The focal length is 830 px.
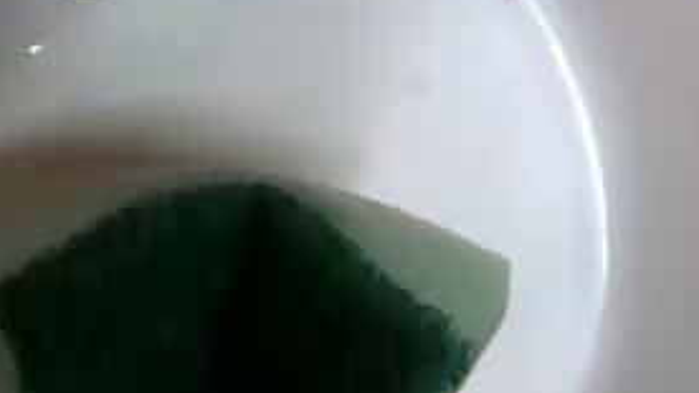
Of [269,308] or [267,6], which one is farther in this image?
[267,6]

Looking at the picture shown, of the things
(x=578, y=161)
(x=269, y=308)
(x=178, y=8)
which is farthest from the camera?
(x=578, y=161)

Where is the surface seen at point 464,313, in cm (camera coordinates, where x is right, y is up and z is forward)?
(1.7, -1.8, 13.2)

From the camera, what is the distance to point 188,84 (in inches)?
4.08

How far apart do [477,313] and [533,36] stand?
4.2 centimetres

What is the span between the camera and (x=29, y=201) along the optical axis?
0.099 m

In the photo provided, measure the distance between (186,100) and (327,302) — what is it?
42mm

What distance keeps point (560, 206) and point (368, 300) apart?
67mm

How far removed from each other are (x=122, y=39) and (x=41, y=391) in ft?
0.159

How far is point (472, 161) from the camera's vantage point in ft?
0.412

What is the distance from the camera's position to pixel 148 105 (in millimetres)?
102

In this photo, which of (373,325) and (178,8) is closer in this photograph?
(373,325)

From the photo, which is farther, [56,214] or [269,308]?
[56,214]

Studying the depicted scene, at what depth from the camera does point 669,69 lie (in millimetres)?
115

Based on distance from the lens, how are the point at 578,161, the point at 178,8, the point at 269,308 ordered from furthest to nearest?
the point at 578,161, the point at 178,8, the point at 269,308

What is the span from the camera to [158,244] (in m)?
0.073

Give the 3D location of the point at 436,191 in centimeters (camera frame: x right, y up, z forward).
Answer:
(1.2, 0.1, 12.5)

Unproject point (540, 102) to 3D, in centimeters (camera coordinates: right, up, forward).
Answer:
(2.6, 1.3, 12.5)

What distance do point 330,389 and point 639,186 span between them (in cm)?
7.4

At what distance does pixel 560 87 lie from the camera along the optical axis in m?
0.125

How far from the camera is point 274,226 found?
7.6cm

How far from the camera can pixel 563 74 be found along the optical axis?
124 mm
